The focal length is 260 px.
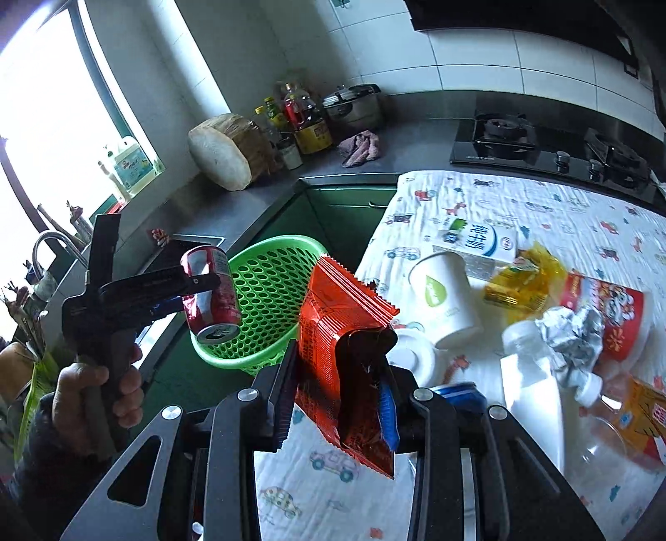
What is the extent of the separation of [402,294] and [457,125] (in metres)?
0.769

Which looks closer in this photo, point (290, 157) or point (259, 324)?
point (259, 324)

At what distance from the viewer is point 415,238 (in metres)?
0.376

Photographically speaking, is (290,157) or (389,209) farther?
(290,157)

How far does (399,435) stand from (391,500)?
187 mm

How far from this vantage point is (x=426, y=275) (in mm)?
244

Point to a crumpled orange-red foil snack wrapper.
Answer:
(333, 328)

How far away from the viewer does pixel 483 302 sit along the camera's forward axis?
10.44 inches

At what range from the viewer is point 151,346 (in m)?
0.452

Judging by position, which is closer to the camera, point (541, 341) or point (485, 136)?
point (541, 341)

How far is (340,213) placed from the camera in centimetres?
77.5

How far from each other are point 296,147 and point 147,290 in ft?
2.560

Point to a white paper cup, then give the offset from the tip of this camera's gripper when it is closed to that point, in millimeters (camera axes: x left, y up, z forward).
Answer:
(443, 300), offset (-103, 21, 95)

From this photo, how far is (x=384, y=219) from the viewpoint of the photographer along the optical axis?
0.435m

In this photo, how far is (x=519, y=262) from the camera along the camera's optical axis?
0.738ft

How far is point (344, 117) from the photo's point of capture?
779mm

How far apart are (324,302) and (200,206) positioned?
3.430 feet

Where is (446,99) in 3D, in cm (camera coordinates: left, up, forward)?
(-43.2, 69.5, 71.5)

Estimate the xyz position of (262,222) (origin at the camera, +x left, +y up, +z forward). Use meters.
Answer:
(0.187, 0.162, 0.659)

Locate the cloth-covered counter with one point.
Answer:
(561, 217)
